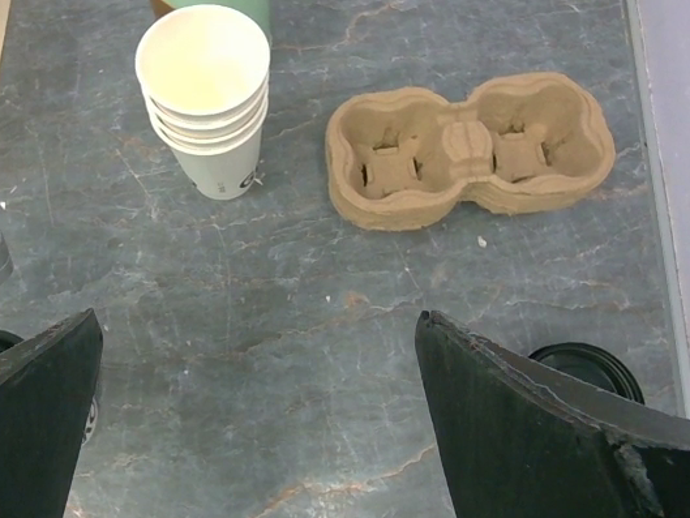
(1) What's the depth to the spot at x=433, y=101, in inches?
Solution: ~18.3 in
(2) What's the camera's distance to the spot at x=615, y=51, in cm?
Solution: ~59.3 cm
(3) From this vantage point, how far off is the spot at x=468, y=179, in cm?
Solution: ~44.6 cm
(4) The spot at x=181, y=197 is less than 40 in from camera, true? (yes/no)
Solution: yes
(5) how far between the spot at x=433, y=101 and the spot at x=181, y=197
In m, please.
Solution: ~0.231 m
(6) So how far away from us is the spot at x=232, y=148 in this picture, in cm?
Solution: ~39.7 cm
